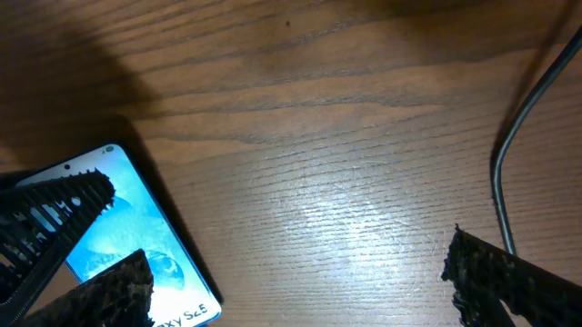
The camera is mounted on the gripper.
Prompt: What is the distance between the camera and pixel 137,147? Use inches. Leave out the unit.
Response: 8.0

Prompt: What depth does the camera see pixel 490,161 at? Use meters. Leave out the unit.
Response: 0.161

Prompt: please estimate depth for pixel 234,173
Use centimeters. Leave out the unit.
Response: 19.6

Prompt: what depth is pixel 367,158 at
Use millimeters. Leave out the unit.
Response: 175

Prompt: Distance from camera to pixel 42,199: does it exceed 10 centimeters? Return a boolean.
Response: true

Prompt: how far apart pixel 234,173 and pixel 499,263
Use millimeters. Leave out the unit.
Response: 153

